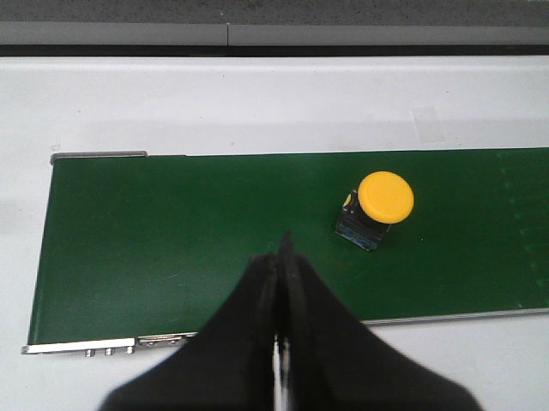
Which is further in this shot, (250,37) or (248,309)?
(250,37)

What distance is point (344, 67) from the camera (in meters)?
0.51

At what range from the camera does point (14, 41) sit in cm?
46.6

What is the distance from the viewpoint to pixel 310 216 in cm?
35.8

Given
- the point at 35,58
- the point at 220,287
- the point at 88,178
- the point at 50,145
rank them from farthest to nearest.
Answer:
the point at 35,58 > the point at 50,145 > the point at 88,178 > the point at 220,287

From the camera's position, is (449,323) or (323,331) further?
(449,323)

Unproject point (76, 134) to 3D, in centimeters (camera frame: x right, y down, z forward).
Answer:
(-20.6, -5.4, 43.9)

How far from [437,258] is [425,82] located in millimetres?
250

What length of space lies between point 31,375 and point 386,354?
0.38 m

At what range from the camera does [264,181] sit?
14.47 inches

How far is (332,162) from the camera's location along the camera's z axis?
380 mm

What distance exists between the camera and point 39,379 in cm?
34.8

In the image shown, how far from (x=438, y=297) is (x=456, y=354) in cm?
8.9

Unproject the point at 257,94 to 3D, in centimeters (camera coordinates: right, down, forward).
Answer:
(-2.0, -10.6, 48.2)

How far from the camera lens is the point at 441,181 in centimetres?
38.2

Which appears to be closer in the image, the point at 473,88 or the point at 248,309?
the point at 248,309

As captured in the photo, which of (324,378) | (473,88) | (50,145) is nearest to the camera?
(324,378)

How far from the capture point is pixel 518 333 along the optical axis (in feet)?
1.31

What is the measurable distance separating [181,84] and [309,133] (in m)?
0.15

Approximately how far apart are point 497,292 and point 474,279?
0.02m

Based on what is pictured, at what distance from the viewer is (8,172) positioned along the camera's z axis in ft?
1.37

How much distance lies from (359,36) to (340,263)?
28.9 centimetres

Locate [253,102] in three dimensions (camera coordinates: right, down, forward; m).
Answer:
(-0.025, -0.096, 0.477)
